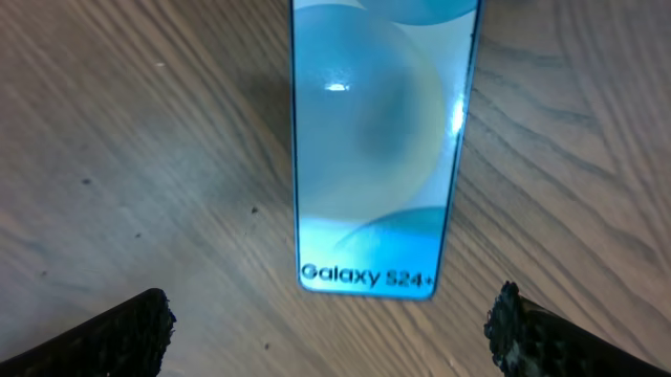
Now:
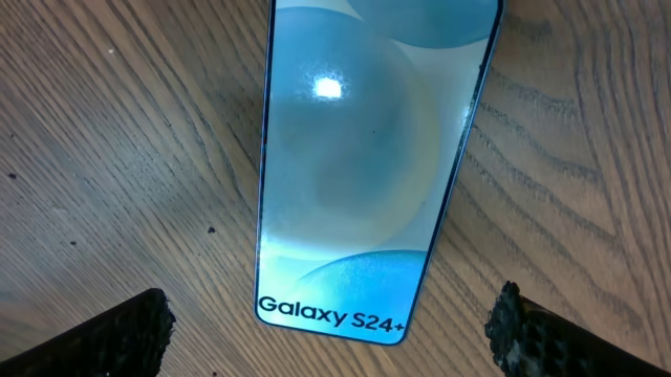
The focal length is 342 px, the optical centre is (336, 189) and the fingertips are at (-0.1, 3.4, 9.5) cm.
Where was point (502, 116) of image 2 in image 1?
[498, 77]
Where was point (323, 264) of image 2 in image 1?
[355, 228]
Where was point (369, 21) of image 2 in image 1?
[372, 9]
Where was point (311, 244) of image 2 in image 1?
[343, 212]
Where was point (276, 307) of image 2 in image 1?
[317, 273]
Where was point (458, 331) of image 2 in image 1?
[484, 282]
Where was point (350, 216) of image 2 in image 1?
[373, 182]
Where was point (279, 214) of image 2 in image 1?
[311, 188]
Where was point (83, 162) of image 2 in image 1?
[142, 164]
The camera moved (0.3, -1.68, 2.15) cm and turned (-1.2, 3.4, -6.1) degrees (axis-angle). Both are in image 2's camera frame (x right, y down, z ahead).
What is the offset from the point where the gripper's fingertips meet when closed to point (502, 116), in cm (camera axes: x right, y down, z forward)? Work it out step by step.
Match in image 1: (498, 77)
Lens distortion: small
With the camera's turn undone = (498, 77) rotated by (1.2, -3.4, 6.1) degrees = (486, 89)
Parallax in y = 89 − 116 = -27 px
Pixels from centre = 89 − 189 = -100 px
Depth = (focal length × move down − pixels from centre × move ahead) ÷ parallax = (342 × (-1.68) − (-100) × 2.15) ÷ (-27) = (-574.56 − (-215)) ÷ (-27) = -359.56 ÷ (-27) = 13.3 cm
Right of the camera = (x − centre x) × depth ÷ focal length = (502 − 336) × 13.3 ÷ 342 = 6.5 cm
Down from the camera = (y − centre y) × depth ÷ focal length = (116 − 189) × 13.3 ÷ 342 = -2.8 cm
From the fingertips = (right, down, depth) − fingertips = (6.5, -2.8, 13.3) − (-0.1, 3.4, 9.5) = (6.6, -6.2, 3.8) cm
Would the fingertips close on that exact spot? no
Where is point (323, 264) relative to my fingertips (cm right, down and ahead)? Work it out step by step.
Match in image 1: (355, 228)
Lens distortion: small
With the camera's turn undone = (355, 228) rotated by (1.2, -3.4, 6.1) degrees = (331, 221)
Parallax in y = 221 − 264 = -43 px
Pixels from centre = 221 − 189 = 32 px
Depth = (focal length × move down − pixels from centre × move ahead) ÷ parallax = (342 × (-1.68) − 32 × 2.15) ÷ (-43) = (-574.56 − 68.8) ÷ (-43) = -643.36 ÷ (-43) = 15.0 cm
Right of the camera = (x − centre x) × depth ÷ focal length = (323 − 336) × 15.0 ÷ 342 = -0.6 cm
Down from the camera = (y − centre y) × depth ÷ focal length = (264 − 189) × 15.0 ÷ 342 = 3.3 cm
From the fingertips = (right, down, depth) − fingertips = (-0.6, 3.3, 15.0) − (-0.1, 3.4, 9.5) = (-0.5, -0.1, 5.5) cm
Would the fingertips close on that exact spot? no
